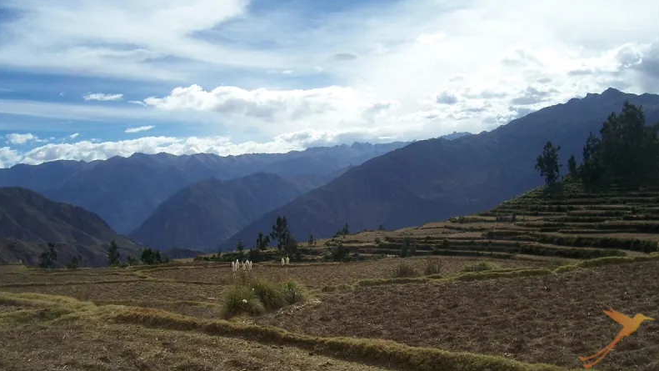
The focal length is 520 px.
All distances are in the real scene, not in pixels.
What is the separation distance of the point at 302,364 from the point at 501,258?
142 feet

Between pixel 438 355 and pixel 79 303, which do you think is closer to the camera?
pixel 438 355

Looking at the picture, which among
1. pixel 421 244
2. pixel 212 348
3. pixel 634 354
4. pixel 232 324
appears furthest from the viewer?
pixel 421 244

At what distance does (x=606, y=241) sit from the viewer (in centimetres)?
4732

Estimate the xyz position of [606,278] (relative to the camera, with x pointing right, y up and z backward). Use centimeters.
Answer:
(973, -325, -1832)

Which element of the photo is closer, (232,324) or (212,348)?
(212,348)

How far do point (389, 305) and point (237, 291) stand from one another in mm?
5361

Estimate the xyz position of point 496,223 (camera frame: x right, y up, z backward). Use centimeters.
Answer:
(2375, -536, -7448)

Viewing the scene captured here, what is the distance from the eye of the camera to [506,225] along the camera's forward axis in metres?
68.4

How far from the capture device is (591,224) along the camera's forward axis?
2274 inches

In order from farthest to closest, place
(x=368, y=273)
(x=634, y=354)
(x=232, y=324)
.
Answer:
(x=368, y=273)
(x=232, y=324)
(x=634, y=354)

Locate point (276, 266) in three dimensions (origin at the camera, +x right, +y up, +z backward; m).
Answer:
(-4.70, -7.14, -46.06)

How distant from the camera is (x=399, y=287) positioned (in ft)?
68.1

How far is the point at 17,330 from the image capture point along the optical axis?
14479mm

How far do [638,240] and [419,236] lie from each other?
3207 centimetres

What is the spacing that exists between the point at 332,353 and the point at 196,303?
12.2m

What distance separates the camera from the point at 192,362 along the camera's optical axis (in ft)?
35.3

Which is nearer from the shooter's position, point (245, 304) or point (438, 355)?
point (438, 355)

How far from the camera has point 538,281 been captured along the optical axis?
19.0 meters

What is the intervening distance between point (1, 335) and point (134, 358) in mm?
5236

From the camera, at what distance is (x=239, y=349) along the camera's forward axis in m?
12.1

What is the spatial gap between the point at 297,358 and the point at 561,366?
5.34 metres

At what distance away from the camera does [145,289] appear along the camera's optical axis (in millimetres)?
31736
